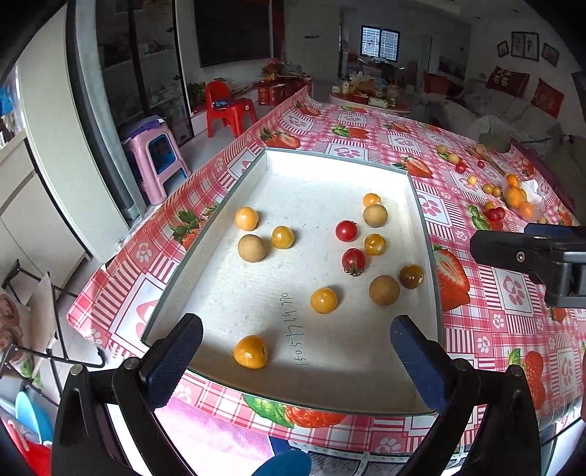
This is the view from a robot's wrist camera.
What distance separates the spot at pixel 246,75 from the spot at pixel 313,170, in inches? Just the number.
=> 125.4
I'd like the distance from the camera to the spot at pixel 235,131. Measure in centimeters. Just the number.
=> 175.6
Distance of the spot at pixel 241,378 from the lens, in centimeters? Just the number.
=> 14.1
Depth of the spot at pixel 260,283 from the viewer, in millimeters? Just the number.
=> 195
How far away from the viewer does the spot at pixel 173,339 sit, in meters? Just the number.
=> 0.076
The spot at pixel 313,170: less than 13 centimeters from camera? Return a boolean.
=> false
